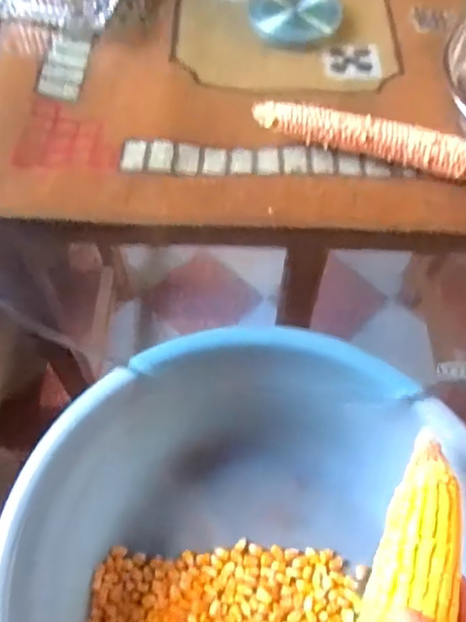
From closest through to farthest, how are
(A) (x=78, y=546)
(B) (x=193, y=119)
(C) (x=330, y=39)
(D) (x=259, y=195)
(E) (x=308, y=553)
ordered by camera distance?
(A) (x=78, y=546), (E) (x=308, y=553), (D) (x=259, y=195), (B) (x=193, y=119), (C) (x=330, y=39)

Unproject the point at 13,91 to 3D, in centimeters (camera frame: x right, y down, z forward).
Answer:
(-22.3, -22.3, 56.9)

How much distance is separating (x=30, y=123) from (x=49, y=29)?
5.39 inches

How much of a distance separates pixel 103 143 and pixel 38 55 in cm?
16.1

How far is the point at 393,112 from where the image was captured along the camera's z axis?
0.587m

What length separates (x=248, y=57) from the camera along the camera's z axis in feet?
2.039

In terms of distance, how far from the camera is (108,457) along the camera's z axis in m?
0.436

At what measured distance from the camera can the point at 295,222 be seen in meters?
0.503

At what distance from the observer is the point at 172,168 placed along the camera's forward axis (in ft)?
1.747

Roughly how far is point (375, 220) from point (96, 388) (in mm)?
283

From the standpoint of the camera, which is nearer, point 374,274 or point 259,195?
point 259,195

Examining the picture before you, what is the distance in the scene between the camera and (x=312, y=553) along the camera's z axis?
470 millimetres

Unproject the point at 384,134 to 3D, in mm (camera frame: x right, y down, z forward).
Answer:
(137, -161, 506)

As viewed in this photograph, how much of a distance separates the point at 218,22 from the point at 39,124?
0.247m

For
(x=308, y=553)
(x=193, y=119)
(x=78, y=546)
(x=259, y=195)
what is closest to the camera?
(x=78, y=546)

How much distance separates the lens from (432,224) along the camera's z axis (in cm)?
50.3

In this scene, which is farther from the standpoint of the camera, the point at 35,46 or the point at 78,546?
the point at 35,46

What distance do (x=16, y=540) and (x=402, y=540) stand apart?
9.61 inches

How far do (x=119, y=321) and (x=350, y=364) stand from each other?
2.531 ft

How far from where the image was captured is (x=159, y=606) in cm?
44.8

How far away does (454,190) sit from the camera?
52.2 centimetres

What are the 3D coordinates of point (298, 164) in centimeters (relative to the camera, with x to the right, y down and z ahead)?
(6.3, -14.0, 53.4)

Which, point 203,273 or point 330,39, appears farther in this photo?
point 203,273
